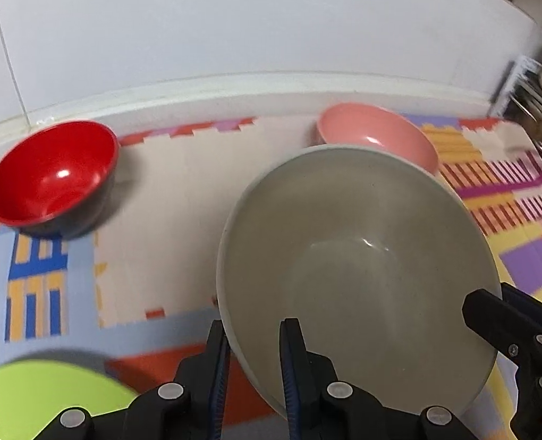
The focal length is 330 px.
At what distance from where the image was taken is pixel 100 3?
214 mm

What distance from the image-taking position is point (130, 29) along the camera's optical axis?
24.7cm

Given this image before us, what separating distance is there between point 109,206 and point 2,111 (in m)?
0.170

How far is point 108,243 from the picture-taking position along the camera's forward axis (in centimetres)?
24.2

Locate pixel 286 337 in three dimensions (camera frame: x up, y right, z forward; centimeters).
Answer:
(-3.6, 0.5, 9.6)

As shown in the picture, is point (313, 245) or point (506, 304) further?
point (313, 245)

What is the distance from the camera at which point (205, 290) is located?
0.230m

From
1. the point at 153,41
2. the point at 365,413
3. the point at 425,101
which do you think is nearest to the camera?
the point at 365,413

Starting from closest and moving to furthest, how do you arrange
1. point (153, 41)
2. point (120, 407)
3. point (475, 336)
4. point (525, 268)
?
1. point (475, 336)
2. point (120, 407)
3. point (153, 41)
4. point (525, 268)

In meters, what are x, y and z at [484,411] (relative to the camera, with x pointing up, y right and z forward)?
(-0.147, 0.175, 0.186)

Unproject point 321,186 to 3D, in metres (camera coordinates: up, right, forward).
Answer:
(0.016, 0.025, 0.159)

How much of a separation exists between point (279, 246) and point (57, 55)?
0.907 ft

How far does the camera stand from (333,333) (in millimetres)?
147

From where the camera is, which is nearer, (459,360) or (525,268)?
(459,360)

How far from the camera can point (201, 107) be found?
0.327m

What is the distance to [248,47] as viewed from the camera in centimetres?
30.8

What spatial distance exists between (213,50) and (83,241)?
0.221 m

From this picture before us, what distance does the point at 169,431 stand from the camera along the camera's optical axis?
60mm

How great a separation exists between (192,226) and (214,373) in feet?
0.639

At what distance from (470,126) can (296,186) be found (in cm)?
47.3

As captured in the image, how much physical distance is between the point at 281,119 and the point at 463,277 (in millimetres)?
279

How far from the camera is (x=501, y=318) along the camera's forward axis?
0.095 metres

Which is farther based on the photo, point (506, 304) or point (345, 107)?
point (345, 107)
